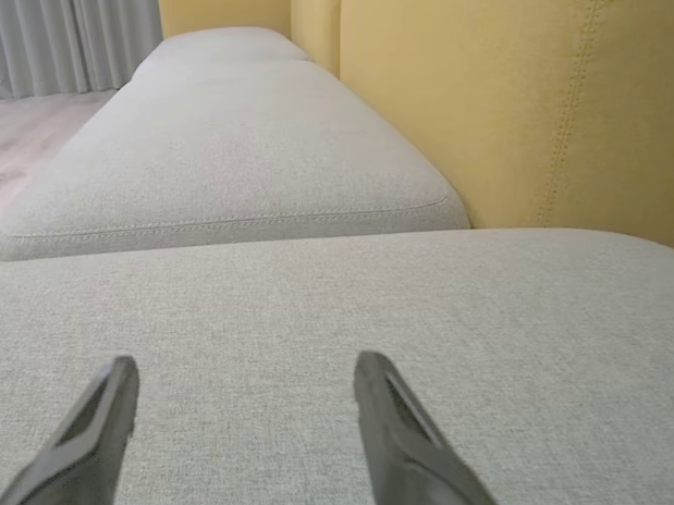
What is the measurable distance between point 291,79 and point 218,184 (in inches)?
23.44

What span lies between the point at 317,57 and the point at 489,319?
5.220 ft

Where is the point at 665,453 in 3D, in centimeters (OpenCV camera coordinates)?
(13.3, 8.3, 23.3)

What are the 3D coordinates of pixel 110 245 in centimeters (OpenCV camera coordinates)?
(-24.4, -1.0, 55.7)

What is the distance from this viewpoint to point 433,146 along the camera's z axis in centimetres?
80.5

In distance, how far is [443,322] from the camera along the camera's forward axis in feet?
1.016

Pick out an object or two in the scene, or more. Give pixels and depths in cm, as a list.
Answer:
- yellow backrest [575,57]: 53.6 cm

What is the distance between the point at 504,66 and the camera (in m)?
0.622

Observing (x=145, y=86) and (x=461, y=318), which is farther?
(x=145, y=86)

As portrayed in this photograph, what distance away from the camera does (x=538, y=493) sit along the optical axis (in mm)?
208

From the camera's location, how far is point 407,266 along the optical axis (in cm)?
37.8

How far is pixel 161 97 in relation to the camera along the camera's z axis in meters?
1.018

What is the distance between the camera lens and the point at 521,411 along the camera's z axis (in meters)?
0.248

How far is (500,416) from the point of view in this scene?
244 mm

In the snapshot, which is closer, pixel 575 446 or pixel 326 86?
pixel 575 446

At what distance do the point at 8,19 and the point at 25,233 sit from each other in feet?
11.176

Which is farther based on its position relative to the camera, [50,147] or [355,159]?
[50,147]

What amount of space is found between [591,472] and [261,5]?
2740mm
